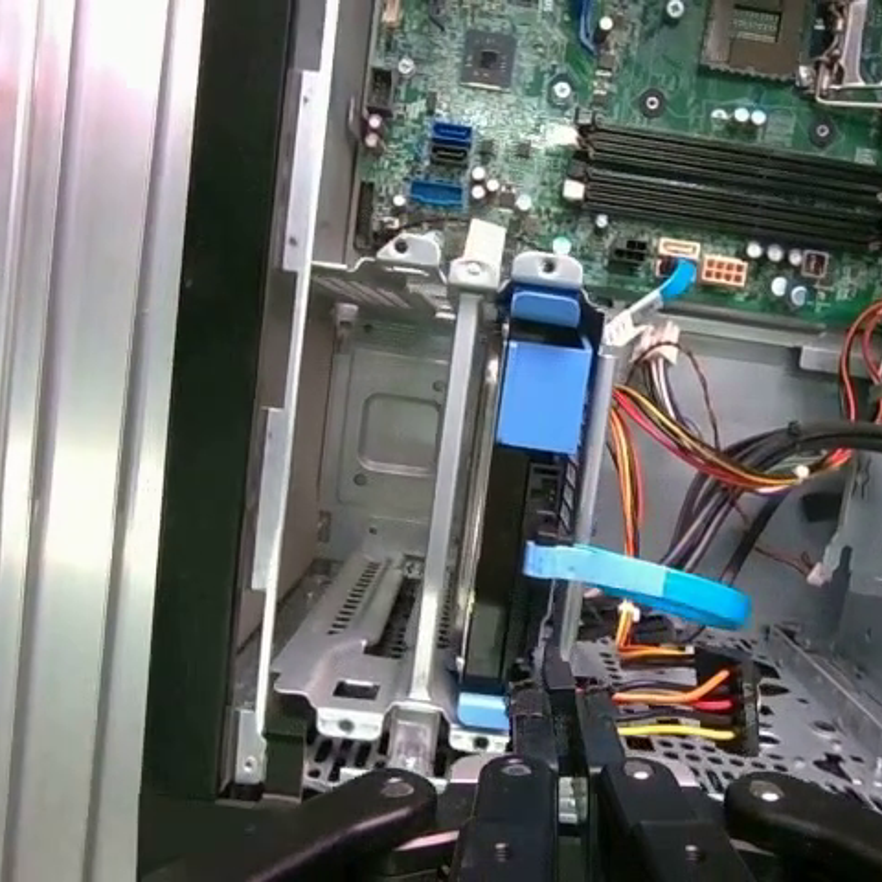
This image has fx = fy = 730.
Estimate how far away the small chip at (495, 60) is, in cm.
30.7
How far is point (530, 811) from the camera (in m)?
0.098
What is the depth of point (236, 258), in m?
0.161
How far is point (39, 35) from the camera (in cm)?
31.9
